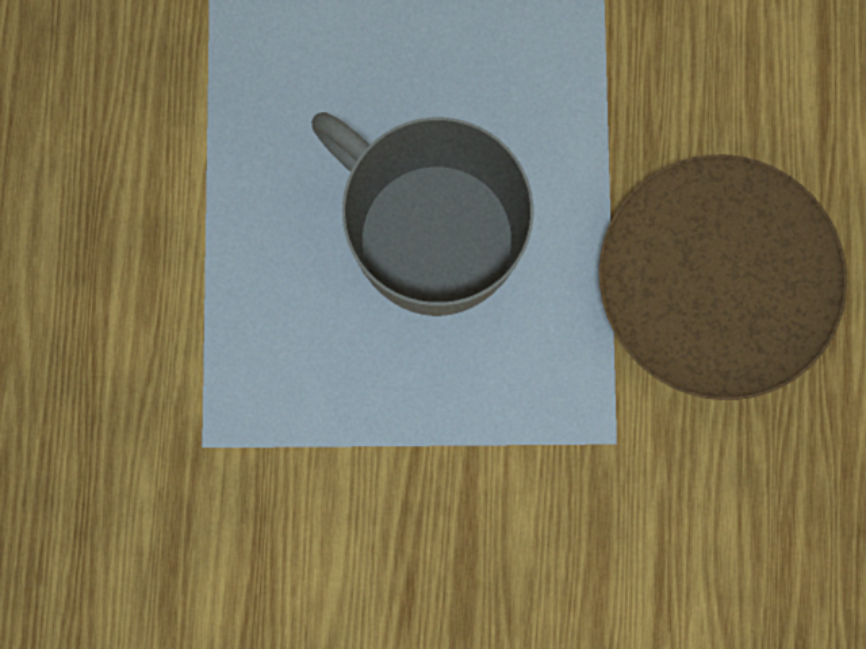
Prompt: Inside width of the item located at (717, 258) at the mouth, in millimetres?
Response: 127 mm

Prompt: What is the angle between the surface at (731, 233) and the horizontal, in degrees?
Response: 0 deg

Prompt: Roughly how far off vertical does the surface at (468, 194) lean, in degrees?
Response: 90 deg

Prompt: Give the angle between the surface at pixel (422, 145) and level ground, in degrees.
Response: 88 deg

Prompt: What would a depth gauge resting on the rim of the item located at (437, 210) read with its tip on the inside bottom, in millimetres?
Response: 70 mm

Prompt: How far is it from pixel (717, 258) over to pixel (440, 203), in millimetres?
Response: 152 mm

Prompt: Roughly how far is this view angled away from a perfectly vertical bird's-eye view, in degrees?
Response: 5 deg

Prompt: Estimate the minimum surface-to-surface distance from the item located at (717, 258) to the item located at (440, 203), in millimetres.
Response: 45 mm

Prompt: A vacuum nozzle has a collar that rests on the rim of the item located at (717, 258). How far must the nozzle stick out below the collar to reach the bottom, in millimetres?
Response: 8 mm

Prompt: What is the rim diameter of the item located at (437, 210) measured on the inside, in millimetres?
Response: 84 mm

